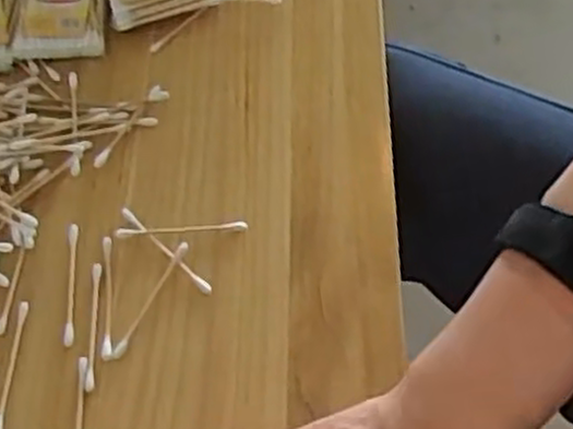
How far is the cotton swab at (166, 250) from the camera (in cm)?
46.5
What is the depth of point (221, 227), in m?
0.469
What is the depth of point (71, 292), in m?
0.454
